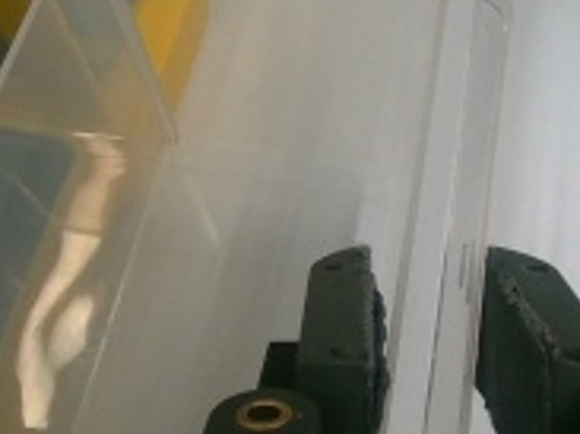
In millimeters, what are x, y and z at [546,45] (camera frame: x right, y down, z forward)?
(93, -62, 243)

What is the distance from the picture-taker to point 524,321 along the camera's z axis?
81mm

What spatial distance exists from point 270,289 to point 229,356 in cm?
2.3

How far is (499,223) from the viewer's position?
21.3 cm

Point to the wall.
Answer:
(457, 121)

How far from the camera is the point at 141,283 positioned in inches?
8.32

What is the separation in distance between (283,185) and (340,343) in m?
0.148

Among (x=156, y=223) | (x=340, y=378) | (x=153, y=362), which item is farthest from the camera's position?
(x=156, y=223)

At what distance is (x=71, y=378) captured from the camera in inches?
7.61

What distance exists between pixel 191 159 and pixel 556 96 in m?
0.126

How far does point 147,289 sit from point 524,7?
16.8 centimetres

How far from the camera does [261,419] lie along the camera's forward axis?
0.072 m

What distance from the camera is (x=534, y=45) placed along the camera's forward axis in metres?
0.244

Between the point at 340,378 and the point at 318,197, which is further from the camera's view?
the point at 318,197

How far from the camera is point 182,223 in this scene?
0.721 ft

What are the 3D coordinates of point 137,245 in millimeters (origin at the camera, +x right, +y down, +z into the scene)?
(-46, 9, 217)

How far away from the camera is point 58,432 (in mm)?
189
